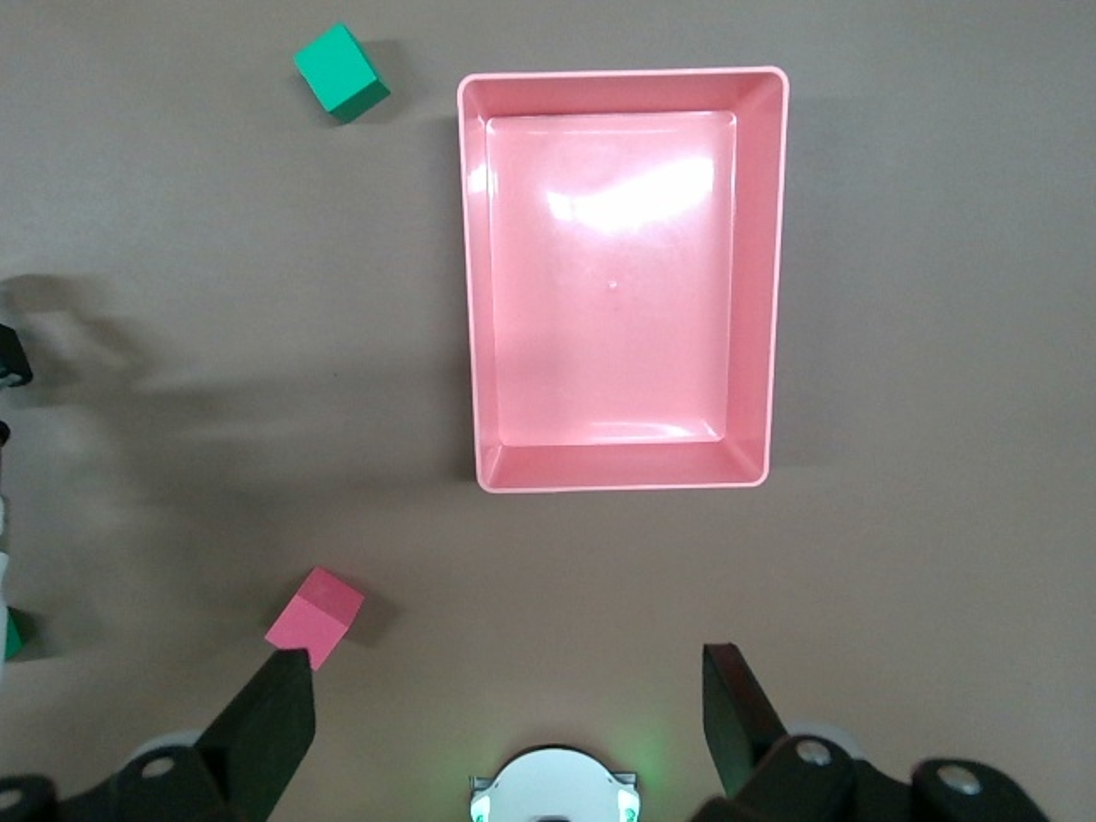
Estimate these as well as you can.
How wide is the green cube @ column 333, row 64 from the gripper's point of view?
(a) 47 cm
(b) 23 cm
(c) 5 cm
(d) 11 cm
Answer:
(c)
For the log: distance between the pink tray @ column 625, row 189 and the green cube @ column 333, row 64?
(a) 46 cm
(b) 26 cm
(c) 8 cm
(d) 15 cm
Answer:
(b)
In this picture, how far from the camera is the green cube @ column 333, row 64?
(a) 32 cm
(b) 20 cm
(c) 83 cm
(d) 52 cm
Answer:
(d)
